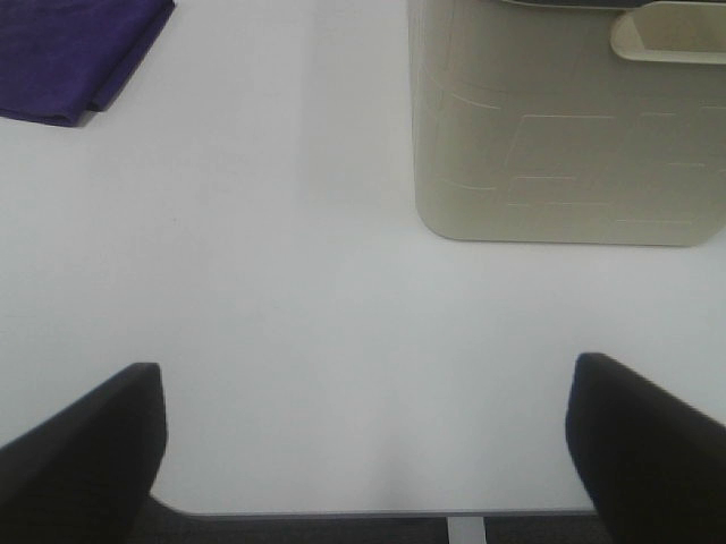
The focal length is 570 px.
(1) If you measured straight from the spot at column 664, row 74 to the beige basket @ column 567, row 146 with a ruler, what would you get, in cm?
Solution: The 3D distance between the spot at column 664, row 74 and the beige basket @ column 567, row 146 comes to 5.9 centimeters.
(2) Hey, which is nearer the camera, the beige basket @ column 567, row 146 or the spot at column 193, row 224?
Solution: Out of the beige basket @ column 567, row 146 and the spot at column 193, row 224, closest to the camera is the beige basket @ column 567, row 146.
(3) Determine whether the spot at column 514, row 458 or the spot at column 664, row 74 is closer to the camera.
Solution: Depth-wise, of the spot at column 514, row 458 and the spot at column 664, row 74, the nearer is the spot at column 664, row 74.
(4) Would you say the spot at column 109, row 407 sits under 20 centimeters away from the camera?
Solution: Yep.
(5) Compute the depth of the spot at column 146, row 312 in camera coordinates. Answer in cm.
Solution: From the viewpoint of this photo, the spot at column 146, row 312 is 37.1 centimeters away.
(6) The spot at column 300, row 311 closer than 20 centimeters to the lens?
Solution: Nope.
